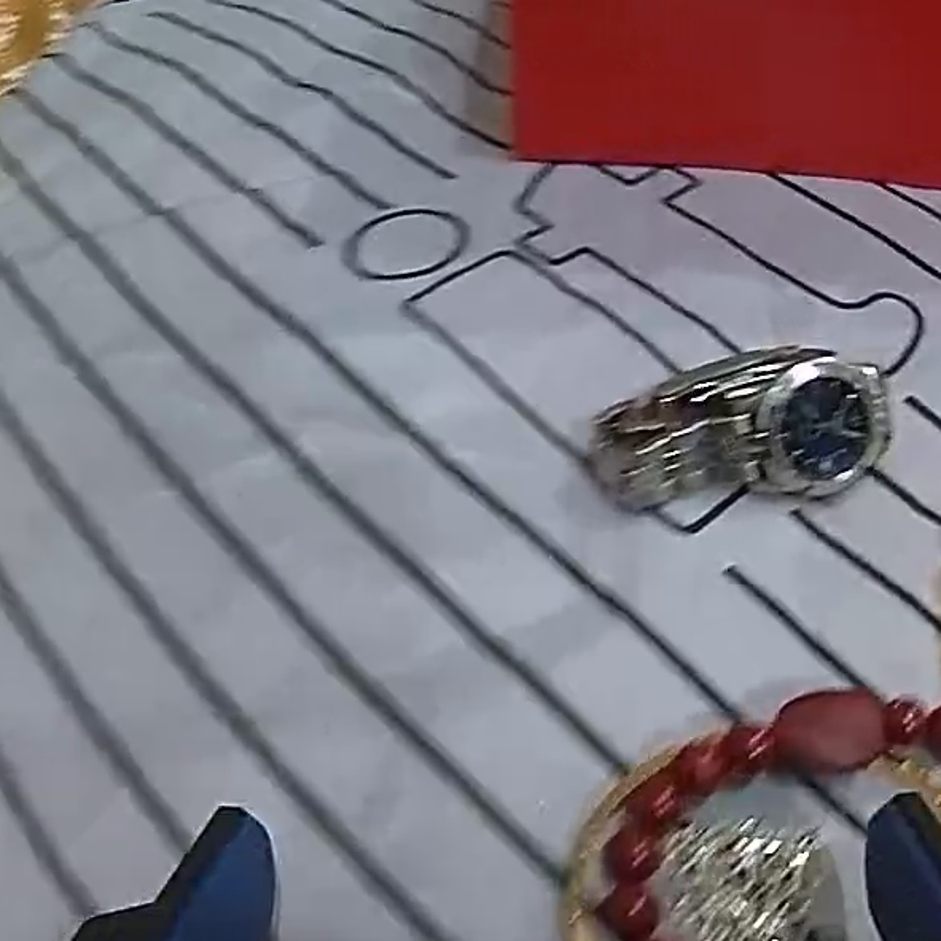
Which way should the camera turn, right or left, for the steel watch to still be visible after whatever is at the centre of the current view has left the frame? Right.
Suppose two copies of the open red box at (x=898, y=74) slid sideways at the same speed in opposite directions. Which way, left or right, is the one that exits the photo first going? Right.
